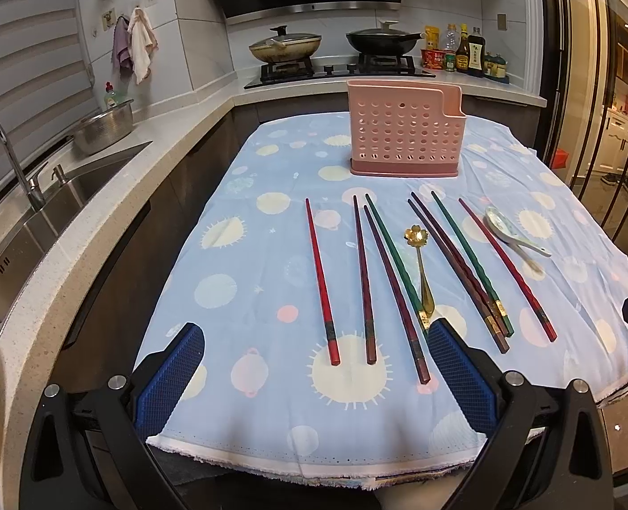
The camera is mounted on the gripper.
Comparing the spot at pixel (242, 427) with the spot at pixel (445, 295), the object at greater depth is the spot at pixel (445, 295).
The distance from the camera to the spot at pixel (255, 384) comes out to 20.6 centimeters.
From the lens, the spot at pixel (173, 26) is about 61.0 centimeters away.
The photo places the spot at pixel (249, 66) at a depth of 121.0 centimeters.
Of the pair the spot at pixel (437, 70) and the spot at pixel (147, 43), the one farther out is the spot at pixel (437, 70).
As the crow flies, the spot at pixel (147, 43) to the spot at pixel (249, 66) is 70.2 centimeters.
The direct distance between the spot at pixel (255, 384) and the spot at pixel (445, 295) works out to 19.4 centimeters.
